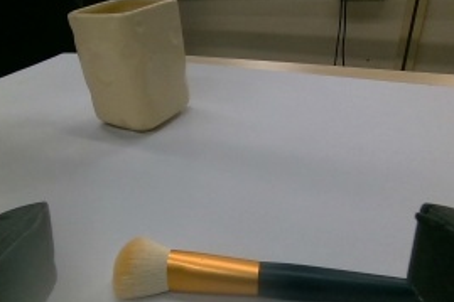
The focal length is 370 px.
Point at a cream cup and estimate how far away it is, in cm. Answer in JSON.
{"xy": [130, 59], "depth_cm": 31.0}
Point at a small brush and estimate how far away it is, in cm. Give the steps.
Pixel: (210, 274)
Endpoints: (113, 268), (372, 273)
Apparent span = sqrt((372 - 113)^2 + (273 - 268)^2) = 259 px
Real span ≈ 12.8 cm
Distance = focal length * real span / apparent span = 370 * 12.8 / 259 = 18.3 cm
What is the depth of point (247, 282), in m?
0.179
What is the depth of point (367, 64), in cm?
139.1
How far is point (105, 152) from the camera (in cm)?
33.3
